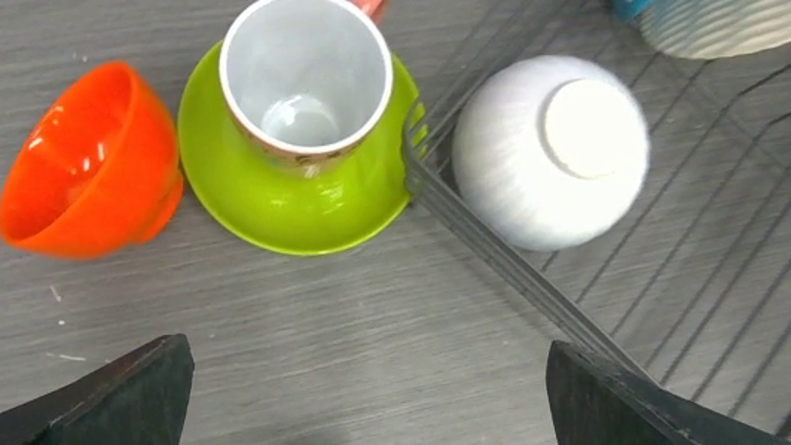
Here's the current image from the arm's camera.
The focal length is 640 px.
Prompt: If you faced the camera, which of your ears, left or right, would be farther from the orange bowl at [95, 180]?
Response: left

Prompt: Would a small pan to the left move the orange bowl at [95, 180] closer to the edge of the picture?
Response: no

